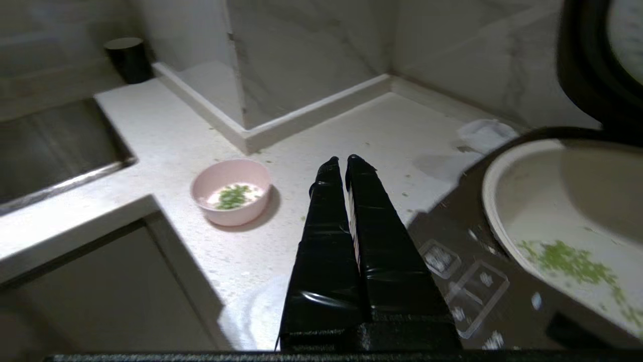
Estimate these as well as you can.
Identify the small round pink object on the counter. It is a pink bowl with some green pieces in it.
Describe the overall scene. This looks like a kitchen counter with a speckled pale surface, marbled walls and a sink on the left. A small bowl sits near the corner of the wall, and a dark appliance-like surface with a large pale round vessel is on the right. Black gripper fingers reach in from the bottom of the view.
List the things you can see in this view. I can see a pink bowl, a black cup-like container, a sink, a pale countertop, a large pale round vessel holding green bits, a crumpled whitish item, and the black gripper fingers.
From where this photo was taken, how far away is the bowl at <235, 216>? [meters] Measured from the camera, the bowl at <235, 216> is 0.460 m away.
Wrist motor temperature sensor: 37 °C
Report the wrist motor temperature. 37 °C
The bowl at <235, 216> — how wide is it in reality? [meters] Side to side, the width of the bowl at <235, 216> is about 0.119 m.
